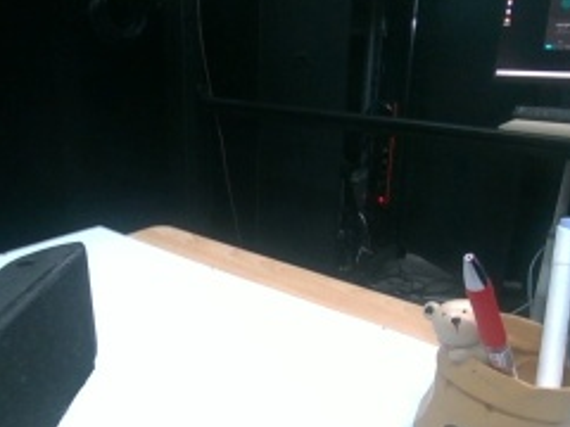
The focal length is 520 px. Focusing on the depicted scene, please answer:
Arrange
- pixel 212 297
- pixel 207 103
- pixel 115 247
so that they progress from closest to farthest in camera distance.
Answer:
1. pixel 212 297
2. pixel 115 247
3. pixel 207 103

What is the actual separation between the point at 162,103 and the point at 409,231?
1.12m

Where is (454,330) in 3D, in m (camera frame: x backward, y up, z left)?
(-0.257, -0.059, -0.084)

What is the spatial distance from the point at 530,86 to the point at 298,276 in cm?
122.9

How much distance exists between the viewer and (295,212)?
5.177ft

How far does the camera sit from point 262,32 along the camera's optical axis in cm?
138.6

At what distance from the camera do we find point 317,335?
1.382 ft

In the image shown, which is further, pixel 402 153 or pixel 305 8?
pixel 402 153

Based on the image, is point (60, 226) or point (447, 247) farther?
point (447, 247)

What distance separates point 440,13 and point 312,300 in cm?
164.8

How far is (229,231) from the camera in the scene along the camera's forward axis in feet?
5.12

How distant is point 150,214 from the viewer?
1490 millimetres

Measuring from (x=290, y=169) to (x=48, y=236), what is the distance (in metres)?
0.69

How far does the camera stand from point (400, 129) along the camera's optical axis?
114.5 centimetres

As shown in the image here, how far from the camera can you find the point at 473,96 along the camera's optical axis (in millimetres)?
1825

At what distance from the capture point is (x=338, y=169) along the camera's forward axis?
159.3cm

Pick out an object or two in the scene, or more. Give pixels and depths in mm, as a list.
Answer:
- red pen (485, 307): 229 mm
- white pen (559, 302): 270 mm

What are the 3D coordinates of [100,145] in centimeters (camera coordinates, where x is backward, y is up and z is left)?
(-133.5, 17.5, 47.8)
